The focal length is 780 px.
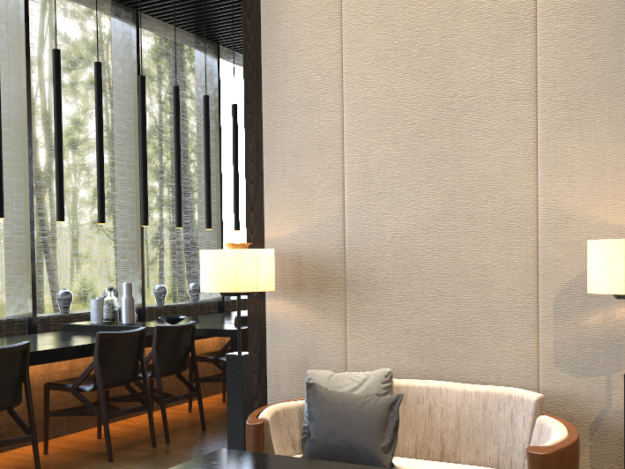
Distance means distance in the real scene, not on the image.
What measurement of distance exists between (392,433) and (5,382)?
7.49 feet

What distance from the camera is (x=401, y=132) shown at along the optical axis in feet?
12.6

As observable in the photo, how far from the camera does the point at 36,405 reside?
5.42 m

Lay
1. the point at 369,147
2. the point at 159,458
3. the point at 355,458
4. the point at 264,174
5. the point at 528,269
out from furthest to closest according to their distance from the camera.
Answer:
the point at 159,458, the point at 264,174, the point at 369,147, the point at 528,269, the point at 355,458

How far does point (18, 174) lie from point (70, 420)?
2498mm

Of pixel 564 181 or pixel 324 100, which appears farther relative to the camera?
pixel 324 100

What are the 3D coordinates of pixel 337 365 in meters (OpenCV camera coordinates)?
(0.13, 0.67, 3.98)

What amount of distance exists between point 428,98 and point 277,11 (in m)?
0.99

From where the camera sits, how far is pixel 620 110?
338cm

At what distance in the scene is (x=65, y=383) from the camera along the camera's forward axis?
5.13 metres

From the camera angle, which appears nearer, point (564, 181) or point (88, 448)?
point (564, 181)

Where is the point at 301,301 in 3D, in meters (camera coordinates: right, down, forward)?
(-0.06, 0.35, 4.09)

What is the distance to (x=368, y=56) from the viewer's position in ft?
12.9

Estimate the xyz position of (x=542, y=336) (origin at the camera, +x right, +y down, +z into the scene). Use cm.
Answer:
(104, 46, 350)

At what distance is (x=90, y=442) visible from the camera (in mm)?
5428

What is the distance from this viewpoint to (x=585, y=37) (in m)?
3.46

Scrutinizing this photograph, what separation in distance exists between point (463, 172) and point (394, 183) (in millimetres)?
347

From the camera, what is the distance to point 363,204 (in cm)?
393

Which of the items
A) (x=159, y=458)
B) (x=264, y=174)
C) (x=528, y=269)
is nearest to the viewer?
(x=528, y=269)

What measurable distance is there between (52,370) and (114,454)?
897mm

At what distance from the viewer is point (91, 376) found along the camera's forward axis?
17.7ft

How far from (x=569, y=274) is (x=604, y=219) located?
0.28m
